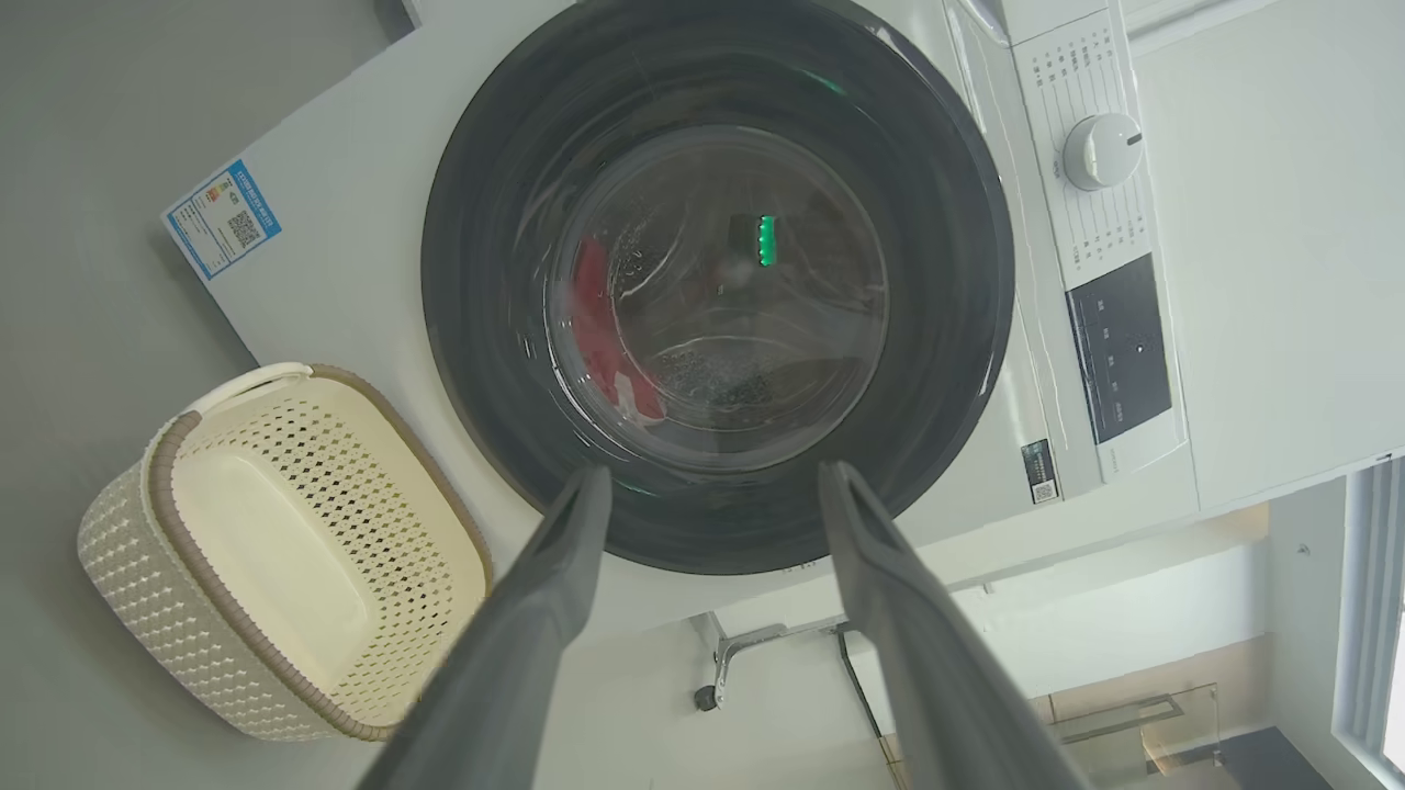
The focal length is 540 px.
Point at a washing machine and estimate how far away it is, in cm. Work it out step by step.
Location: (705, 245)
Endpoints: (253, 355), (1156, 229)
Apparent size = √((1156 - 253)² + (355 - 229)²) = 912 px
Real size ≈ 79.0 cm
Depth = focal length · real size / apparent size = 540 · 79.0 / 912 = 46.8 cm
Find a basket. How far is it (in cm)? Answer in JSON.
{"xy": [285, 555], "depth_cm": 48.4}
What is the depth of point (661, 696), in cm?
108.0
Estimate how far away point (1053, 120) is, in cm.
38.4
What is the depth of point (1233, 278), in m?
0.959
